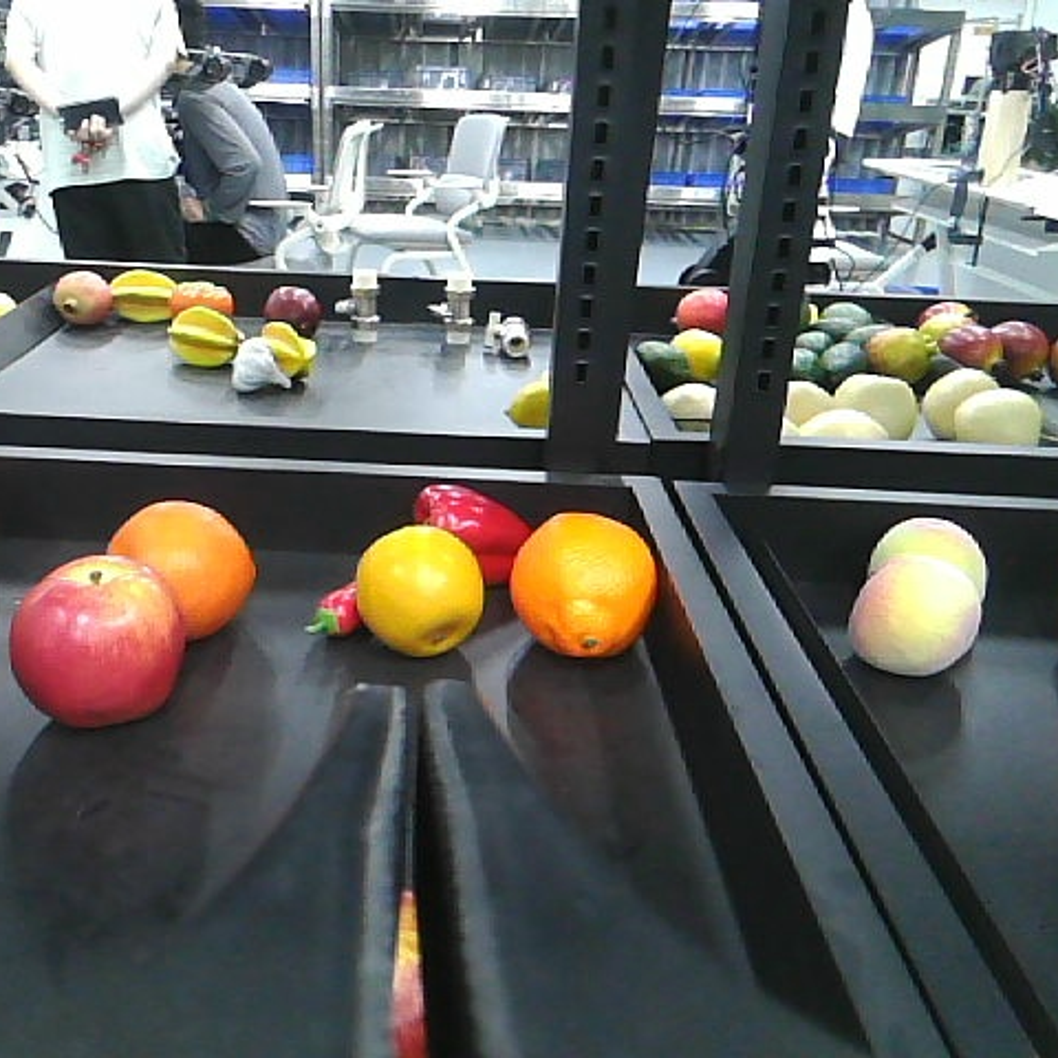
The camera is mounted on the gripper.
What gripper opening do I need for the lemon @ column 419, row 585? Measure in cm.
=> 8.2 cm.
